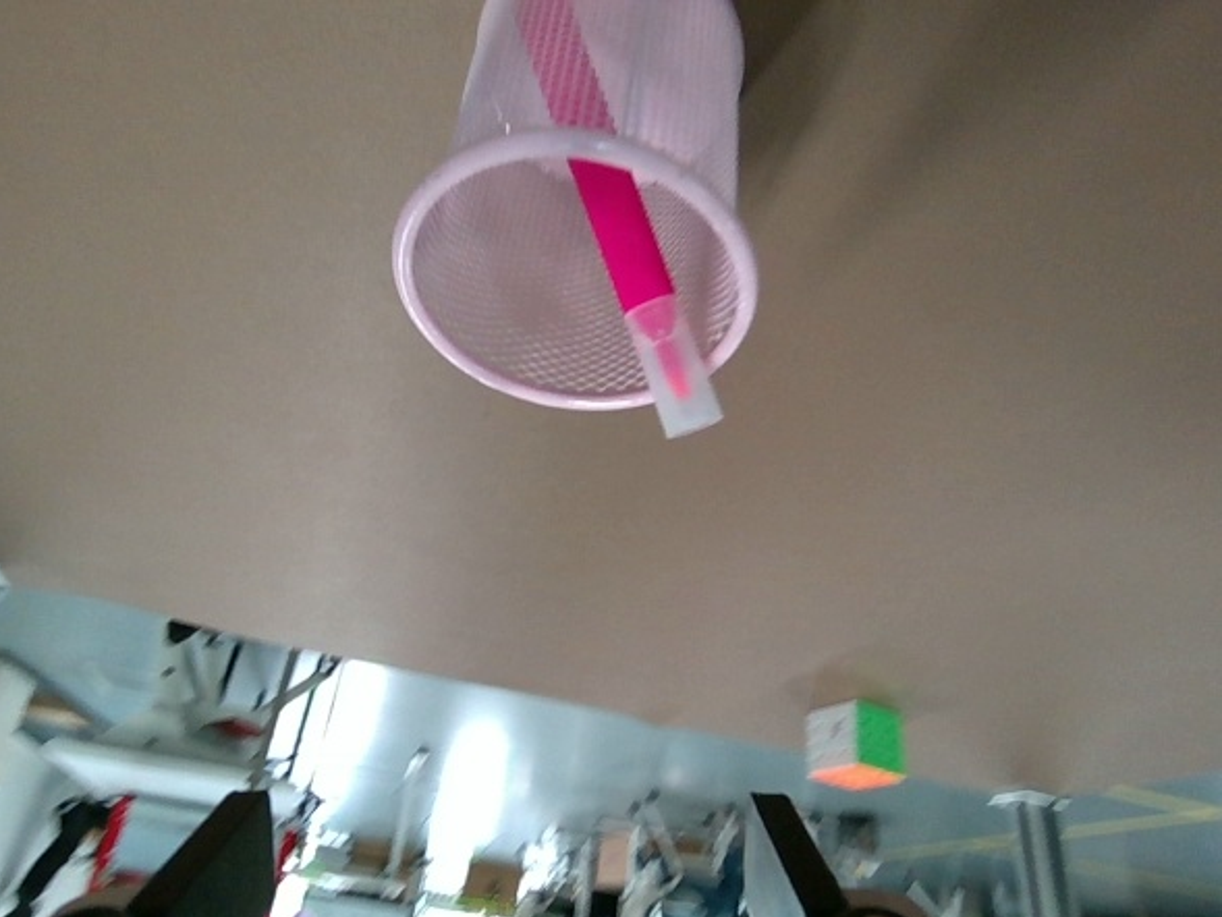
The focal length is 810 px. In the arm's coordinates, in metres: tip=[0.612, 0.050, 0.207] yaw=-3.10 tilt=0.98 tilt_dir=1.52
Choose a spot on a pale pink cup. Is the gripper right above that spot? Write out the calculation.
Pale pink cup: pixel (559, 249)
Spot straight below the gripper: (612, 153)
Offset right in the picture ~ -0.012 m
Offset up in the picture ~ -0.002 m
Picture right, in the arm's axes = (cos(yaw), sin(yaw)) = (cos(-3.10), sin(-3.10)) = (-0.999, -0.042)
Picture up, in the arm's axes = (-sin(yaw), cos(yaw)) = (0.042, -0.999)
Move = offset right * picture right + offset up * picture up = -0.012 * (-0.999, -0.042) + (-0.002) * (0.042, -0.999) = (0.012, 0.003) m
New position = tip + move = (0.612, 0.050) + (0.012, 0.003) = (0.624, 0.053) m
Length of the move = sqrt(0.012**2 + 0.003**2) = 0.012 m
Lined up (within 0.02 m)? 0.012 < 0.02, so yes
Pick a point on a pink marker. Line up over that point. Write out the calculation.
Pink marker: pixel (621, 231)
Spot straight below the gripper: (612, 153)
Offset right in the picture ~ 0.008 m
Offset up in the picture ~ 0.038 m (as if seen from straight overhead; perspective puts the point's pixel below the landing spot)
Picture right, in the arm's axes = (cos(yaw), sin(yaw)) = (cos(-3.10), sin(-3.10)) = (-0.999, -0.042)
Picture up, in the arm's axes = (-sin(yaw), cos(yaw)) = (0.042, -0.999)
Move = offset right * picture right + offset up * picture up = 0.008 * (-0.999, -0.042) + 0.038 * (0.042, -0.999) = (-0.006, -0.038) m
New position = tip + move = (0.612, 0.050) + (-0.006, -0.038) = (0.606, 0.012) m
Length of the move = sqrt((-0.006)**2 + (-0.038)**2) = 0.038 m
Lined up to begin with (within 0.02 m)? 0.038 >= 0.02, so no
